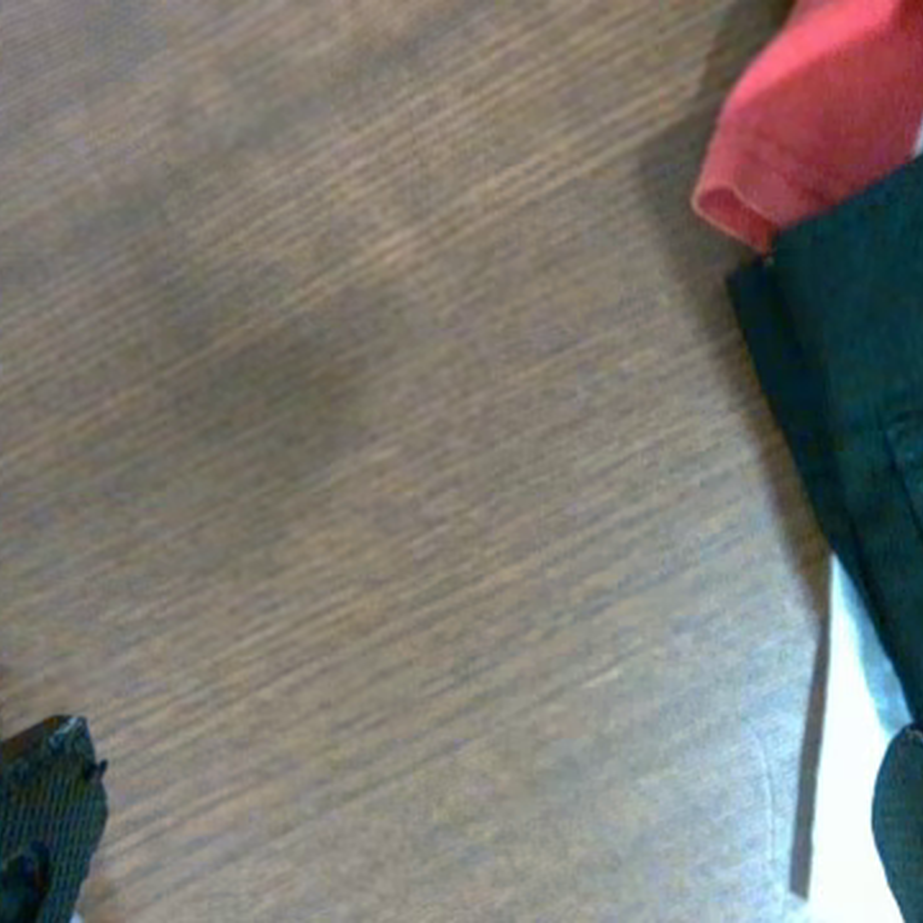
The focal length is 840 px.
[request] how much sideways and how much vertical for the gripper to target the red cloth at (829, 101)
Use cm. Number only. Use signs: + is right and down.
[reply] (+7.4, -6.7)
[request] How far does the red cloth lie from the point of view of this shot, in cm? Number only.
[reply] 18.0
